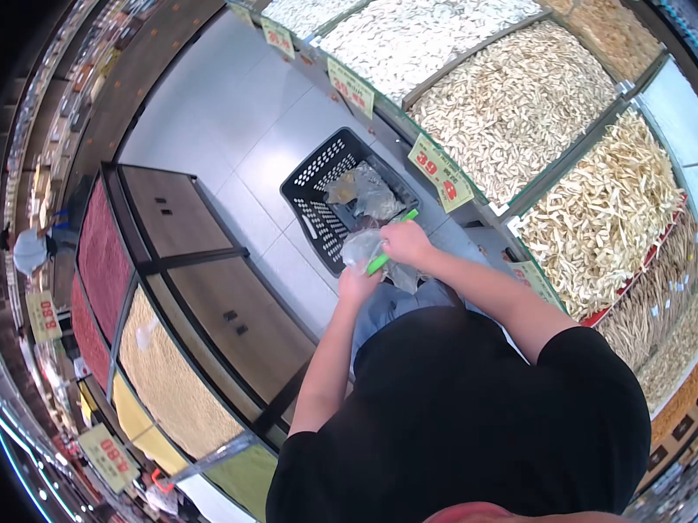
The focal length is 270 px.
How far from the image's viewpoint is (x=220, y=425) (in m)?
0.788

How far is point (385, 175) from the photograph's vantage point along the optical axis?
130.6 centimetres

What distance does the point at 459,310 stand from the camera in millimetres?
502

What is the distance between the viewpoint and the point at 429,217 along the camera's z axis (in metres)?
1.367

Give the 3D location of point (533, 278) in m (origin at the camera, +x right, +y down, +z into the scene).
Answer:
(0.493, 0.043, 0.601)

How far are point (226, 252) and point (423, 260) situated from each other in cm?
122.5

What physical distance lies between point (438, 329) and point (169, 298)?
3.179 feet

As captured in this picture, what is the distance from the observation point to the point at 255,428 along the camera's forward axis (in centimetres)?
74.2

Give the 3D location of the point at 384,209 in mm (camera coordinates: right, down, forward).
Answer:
(171, -254, 1283)

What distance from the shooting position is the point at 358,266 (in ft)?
1.982

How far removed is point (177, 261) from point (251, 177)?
2.716 ft

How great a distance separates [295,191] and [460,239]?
0.883m

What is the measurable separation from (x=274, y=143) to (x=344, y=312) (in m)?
1.493

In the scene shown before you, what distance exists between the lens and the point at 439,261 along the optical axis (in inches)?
20.20

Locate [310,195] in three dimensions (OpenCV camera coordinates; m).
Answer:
(-0.186, -0.312, 1.248)

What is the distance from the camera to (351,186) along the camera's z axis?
131.3 centimetres

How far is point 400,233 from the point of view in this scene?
59.1 cm
